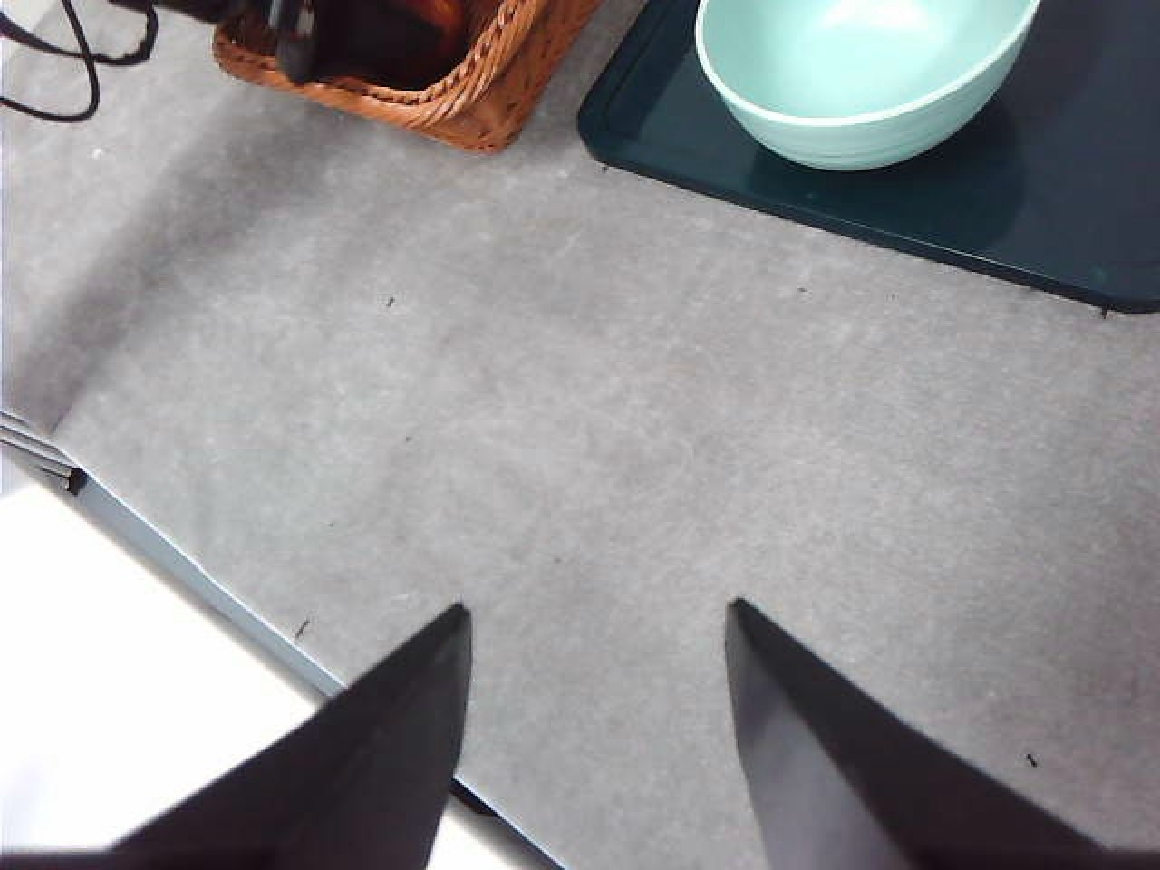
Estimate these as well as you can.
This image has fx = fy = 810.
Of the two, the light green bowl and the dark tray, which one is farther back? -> light green bowl
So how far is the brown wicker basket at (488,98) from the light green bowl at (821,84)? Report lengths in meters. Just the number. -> 0.147
